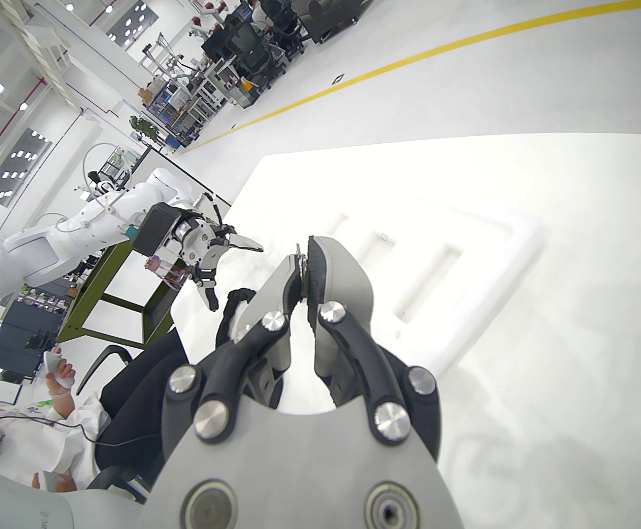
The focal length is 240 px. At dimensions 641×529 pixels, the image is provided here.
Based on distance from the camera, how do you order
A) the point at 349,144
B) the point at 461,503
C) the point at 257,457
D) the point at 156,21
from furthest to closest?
the point at 156,21 > the point at 349,144 > the point at 461,503 > the point at 257,457

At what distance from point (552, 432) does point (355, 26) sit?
376.4 centimetres

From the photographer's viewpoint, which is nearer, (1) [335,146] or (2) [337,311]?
(2) [337,311]

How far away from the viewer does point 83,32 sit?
360.4cm

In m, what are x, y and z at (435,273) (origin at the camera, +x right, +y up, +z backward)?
(0.136, -0.020, -0.255)

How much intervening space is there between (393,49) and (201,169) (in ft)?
10.948

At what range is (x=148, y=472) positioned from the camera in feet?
1.972

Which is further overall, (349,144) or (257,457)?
(349,144)

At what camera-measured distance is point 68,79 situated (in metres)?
4.336

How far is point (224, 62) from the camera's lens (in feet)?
11.245

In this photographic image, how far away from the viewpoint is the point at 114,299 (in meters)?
1.192

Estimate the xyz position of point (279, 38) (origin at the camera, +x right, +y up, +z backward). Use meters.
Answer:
(-0.467, 3.320, -3.492)

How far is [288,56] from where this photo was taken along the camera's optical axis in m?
3.634

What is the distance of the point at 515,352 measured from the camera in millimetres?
203

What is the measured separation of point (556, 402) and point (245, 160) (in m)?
3.046

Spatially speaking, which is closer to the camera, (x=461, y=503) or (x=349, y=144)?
(x=461, y=503)

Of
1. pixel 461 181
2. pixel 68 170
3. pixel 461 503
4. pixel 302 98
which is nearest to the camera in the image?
pixel 461 503

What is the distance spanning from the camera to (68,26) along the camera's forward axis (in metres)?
3.450

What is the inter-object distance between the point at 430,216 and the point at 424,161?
0.131m

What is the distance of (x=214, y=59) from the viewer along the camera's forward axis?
3373 millimetres

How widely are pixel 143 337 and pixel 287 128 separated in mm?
2250

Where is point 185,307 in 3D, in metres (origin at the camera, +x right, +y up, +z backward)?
(-0.354, -0.149, -0.676)

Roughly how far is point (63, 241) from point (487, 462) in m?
0.661
